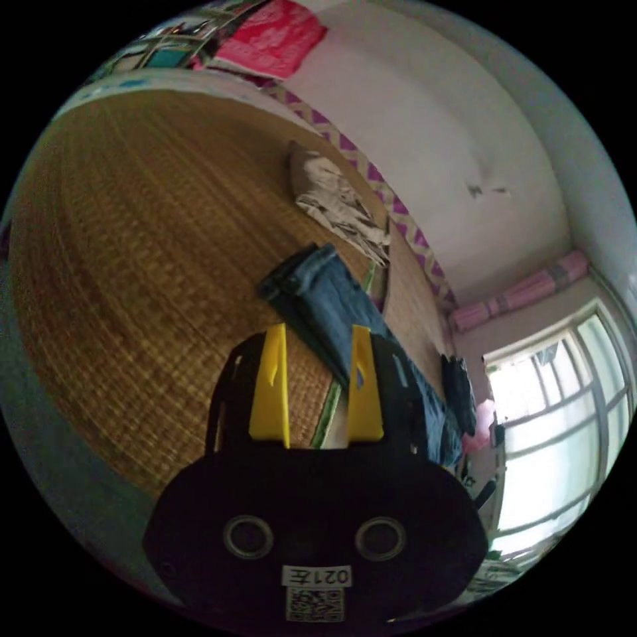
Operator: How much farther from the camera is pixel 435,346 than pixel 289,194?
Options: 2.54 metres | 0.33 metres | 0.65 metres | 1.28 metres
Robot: 0.65 metres
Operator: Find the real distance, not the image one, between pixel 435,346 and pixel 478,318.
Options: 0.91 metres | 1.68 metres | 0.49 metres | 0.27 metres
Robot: 1.68 metres
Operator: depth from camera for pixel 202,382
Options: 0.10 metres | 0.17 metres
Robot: 0.17 metres
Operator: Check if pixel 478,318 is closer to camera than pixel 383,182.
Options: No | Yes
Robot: No
